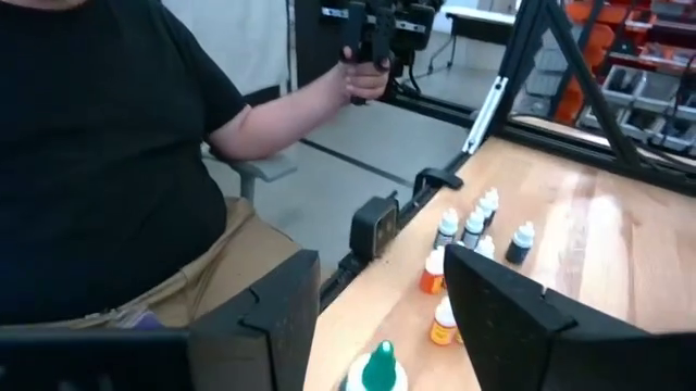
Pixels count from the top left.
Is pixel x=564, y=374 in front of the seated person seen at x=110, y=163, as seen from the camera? Yep.
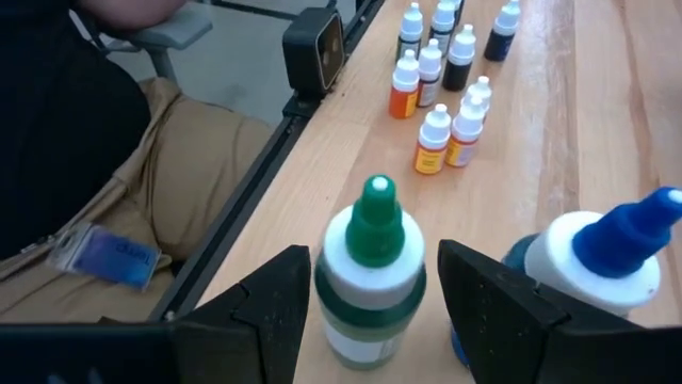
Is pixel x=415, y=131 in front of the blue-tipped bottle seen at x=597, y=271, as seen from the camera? Nope.
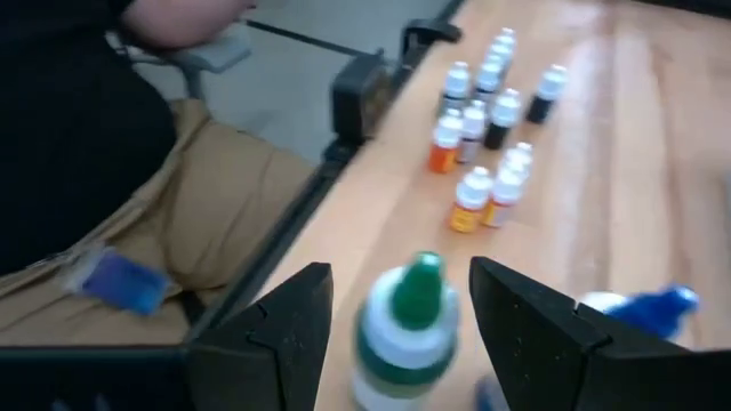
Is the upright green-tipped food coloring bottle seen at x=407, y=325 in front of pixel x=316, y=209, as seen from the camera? Yep.
